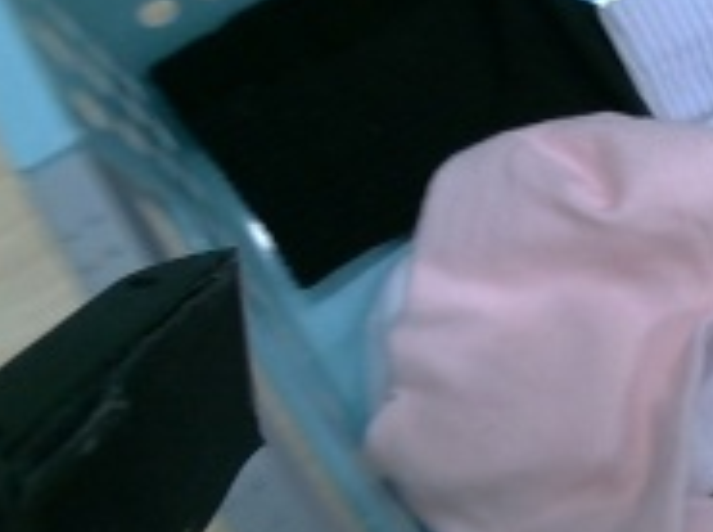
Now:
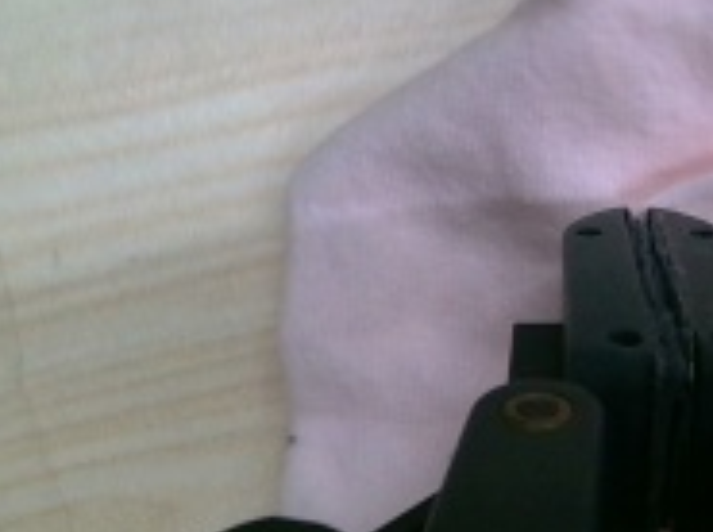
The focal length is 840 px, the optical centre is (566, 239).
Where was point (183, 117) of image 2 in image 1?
out of view
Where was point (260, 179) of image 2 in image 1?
out of view
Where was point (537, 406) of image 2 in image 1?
on the gripper
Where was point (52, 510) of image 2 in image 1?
out of view
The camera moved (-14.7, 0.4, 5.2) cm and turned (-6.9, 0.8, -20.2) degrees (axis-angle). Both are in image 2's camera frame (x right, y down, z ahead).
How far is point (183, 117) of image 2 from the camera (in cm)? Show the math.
Match in image 1: out of view, so can't triangulate
Estimated depth ~ 12.9 cm
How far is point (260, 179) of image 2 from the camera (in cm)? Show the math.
Match in image 1: out of view, so can't triangulate
Estimated depth ~ 13.0 cm
